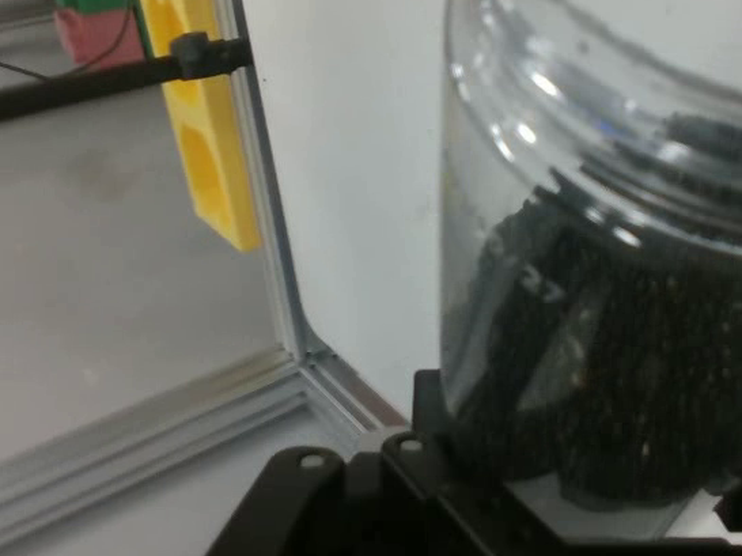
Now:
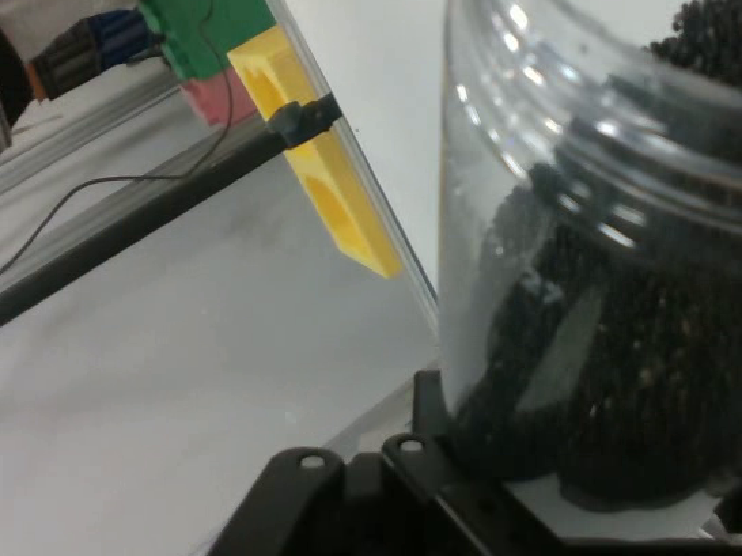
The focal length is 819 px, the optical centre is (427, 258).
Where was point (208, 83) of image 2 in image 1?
[87, 18]
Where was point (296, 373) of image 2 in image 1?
[110, 331]
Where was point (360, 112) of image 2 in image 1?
[274, 60]
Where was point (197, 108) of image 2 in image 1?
[67, 40]
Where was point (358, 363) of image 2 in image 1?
[180, 336]
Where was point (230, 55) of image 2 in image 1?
out of view
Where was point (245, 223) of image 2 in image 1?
[91, 167]
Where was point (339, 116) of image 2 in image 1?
[247, 63]
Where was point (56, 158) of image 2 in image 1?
out of view
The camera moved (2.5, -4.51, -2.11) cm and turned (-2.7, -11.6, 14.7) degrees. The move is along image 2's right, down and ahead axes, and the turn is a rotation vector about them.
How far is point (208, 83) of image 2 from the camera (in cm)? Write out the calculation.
Match in image 1: (87, 18)
Lens distortion: small
Without the rotation = (87, 18) rotated by (2.7, 11.6, -14.7) degrees = (214, 62)
Disparity in y = 62 - 83 = -21 px
Pixels from centre = 62 - 258 = -196 px
Depth = (focal length · move down - pixels from centre · move ahead) / disparity = (819 · (-4.51) - (-196) · (-2.11)) / (-21) = (-3693.69 - 413.56) / (-21) = -4107.25 / (-21) = 195.6 cm
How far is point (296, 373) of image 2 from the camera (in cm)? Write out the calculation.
Match in image 1: (110, 331)
Lens distortion: small
Without the rotation = (110, 331) rotated by (2.7, 11.6, -14.7) degrees = (310, 343)
Disparity in y = 343 - 373 = -30 px
Pixels from centre = 343 - 258 = 85 px
Depth = (focal length · move down - pixels from centre · move ahead) / disparity = (819 · (-4.51) - 85 · (-2.11)) / (-30) = (-3693.69 - (-179.35)) / (-30) = -3514.34 / (-30) = 117.1 cm
